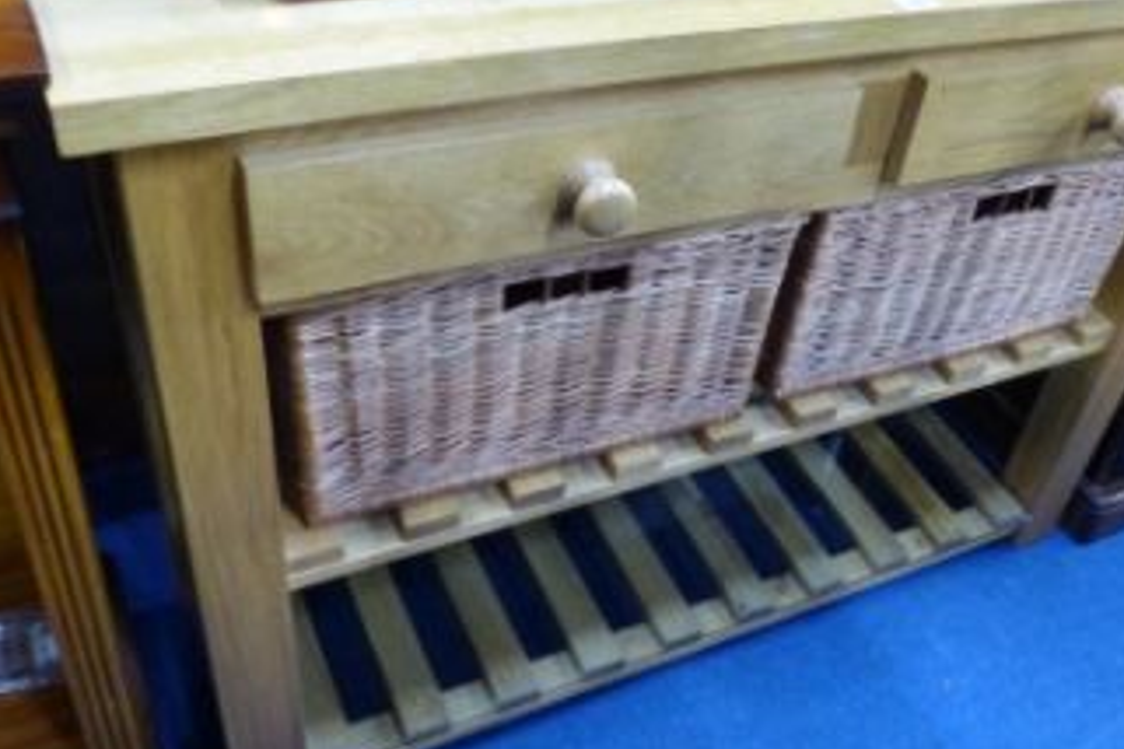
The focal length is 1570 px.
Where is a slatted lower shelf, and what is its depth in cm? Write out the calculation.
Pixel: (625, 582)
Edges: (302, 687), (982, 470)
Size in pixels = sqrt((982 - 302)^2 + (687 - 470)^2) = 714 px
True size: about 80.5 cm
Depth = focal length * true size / size in pixels = 1570 * 80.5 / 714 = 177.0 cm
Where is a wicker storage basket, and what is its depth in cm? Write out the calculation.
Pixel: (519, 365)
Edges: (281, 435), (779, 281)
Size in pixels = sqrt((779 - 281)^2 + (435 - 281)^2) = 521 px
True size: about 43.2 cm
Depth = focal length * true size / size in pixels = 1570 * 43.2 / 521 = 130.2 cm
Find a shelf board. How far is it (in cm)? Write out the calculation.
Pixel: (663, 460)
Edges: (285, 565), (1111, 327)
Size in pixels = sqrt((1111 - 285)^2 + (565 - 327)^2) = 860 px
True size: about 78.5 cm
Depth = focal length * true size / size in pixels = 1570 * 78.5 / 860 = 143.3 cm
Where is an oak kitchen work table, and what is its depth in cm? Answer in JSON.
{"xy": [688, 141], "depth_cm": 118.6}
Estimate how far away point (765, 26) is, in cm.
114.0
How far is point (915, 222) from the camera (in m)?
1.402
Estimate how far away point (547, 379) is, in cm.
132.5
